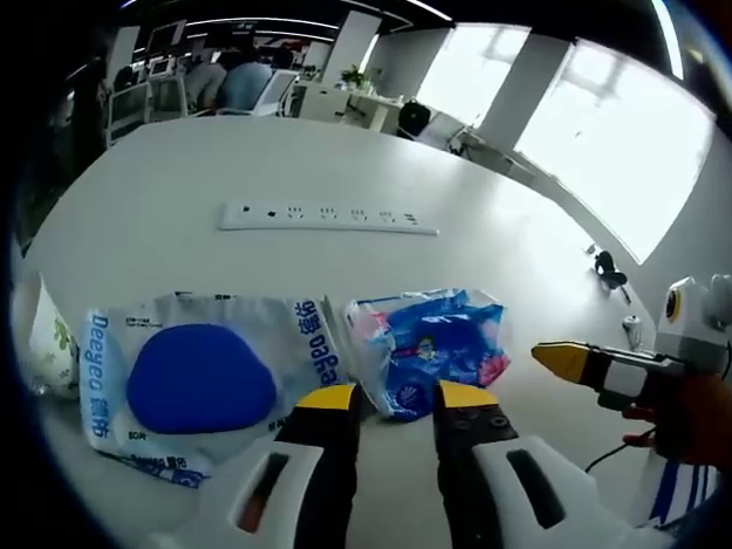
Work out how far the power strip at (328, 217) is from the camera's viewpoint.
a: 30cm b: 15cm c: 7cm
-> a: 30cm
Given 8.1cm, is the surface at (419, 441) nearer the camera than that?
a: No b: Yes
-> a: No
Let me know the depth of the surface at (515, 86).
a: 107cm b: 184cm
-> b: 184cm
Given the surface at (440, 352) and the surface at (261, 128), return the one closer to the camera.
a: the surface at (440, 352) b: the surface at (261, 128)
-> a: the surface at (440, 352)
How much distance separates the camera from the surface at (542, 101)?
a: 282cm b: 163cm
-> b: 163cm
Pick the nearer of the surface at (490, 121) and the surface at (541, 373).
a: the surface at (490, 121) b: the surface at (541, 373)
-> b: the surface at (541, 373)
